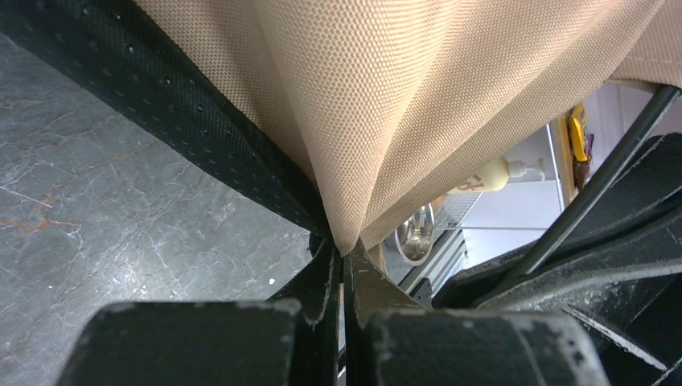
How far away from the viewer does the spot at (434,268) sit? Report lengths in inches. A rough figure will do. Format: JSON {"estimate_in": 28}
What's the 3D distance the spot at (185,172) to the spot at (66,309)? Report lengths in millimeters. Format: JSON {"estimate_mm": 139}
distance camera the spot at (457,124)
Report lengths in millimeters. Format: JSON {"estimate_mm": 124}
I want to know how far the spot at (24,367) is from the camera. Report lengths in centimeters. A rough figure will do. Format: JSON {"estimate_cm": 24}
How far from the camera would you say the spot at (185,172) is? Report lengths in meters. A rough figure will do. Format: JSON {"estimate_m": 0.33}
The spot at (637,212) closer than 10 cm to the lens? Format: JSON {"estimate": false}
